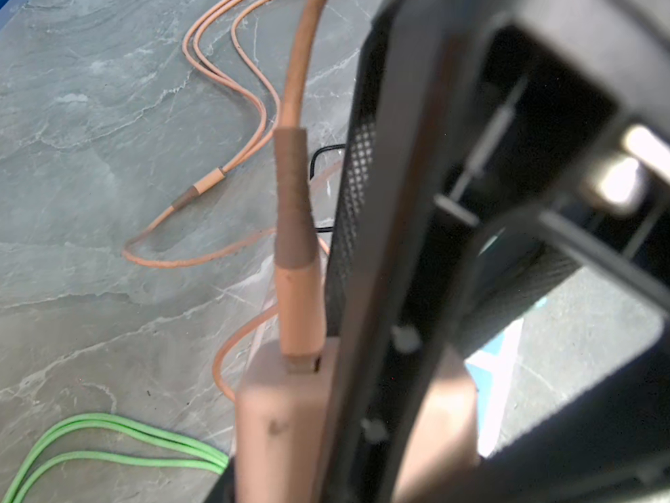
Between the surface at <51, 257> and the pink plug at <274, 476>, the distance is 30.1 centimeters.
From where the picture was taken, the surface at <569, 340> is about 27.1 centimeters away.
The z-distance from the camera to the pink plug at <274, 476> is 7.5 centimeters.
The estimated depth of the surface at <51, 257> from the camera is 31.6 centimeters.
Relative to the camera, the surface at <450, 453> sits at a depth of 7.4 centimeters.
